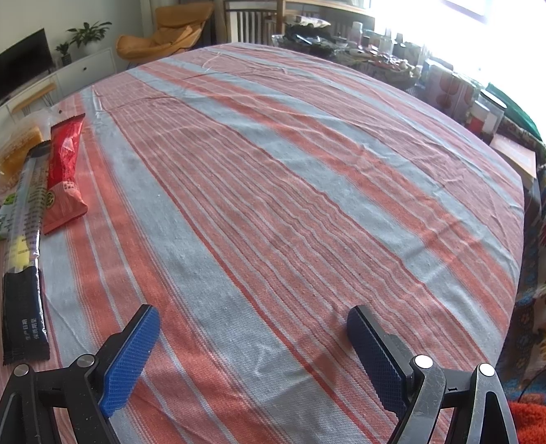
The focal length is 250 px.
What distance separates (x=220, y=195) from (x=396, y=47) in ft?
2.911

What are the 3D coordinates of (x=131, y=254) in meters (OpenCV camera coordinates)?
(-0.085, 0.018, 0.134)

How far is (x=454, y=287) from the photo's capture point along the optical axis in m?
0.130

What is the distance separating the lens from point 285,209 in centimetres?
16.2

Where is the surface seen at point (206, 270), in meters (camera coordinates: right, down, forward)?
(-0.036, 0.026, 0.131)

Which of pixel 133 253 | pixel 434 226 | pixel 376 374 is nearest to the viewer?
pixel 376 374

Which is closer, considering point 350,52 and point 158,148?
point 158,148

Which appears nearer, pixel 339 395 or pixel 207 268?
pixel 339 395

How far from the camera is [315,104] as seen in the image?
0.274 m

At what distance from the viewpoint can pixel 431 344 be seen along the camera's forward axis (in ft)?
0.352

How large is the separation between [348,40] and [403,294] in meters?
0.999

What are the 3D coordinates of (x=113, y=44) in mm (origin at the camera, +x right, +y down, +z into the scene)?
(-1517, -1832, 1694)

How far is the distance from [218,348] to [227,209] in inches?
3.43

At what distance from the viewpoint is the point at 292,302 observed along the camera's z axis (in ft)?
0.401

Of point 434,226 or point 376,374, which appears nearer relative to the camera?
point 376,374

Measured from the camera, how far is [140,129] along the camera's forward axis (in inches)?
9.12

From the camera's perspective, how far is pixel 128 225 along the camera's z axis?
148 millimetres

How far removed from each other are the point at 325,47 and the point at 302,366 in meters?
0.802

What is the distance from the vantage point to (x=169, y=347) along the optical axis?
10.2 cm

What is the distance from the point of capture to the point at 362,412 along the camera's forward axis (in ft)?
0.284

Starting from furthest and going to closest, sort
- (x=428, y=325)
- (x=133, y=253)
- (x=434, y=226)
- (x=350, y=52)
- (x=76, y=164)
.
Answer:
(x=350, y=52) → (x=76, y=164) → (x=434, y=226) → (x=133, y=253) → (x=428, y=325)

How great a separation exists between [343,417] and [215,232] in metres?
0.122

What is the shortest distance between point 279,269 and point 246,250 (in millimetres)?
21
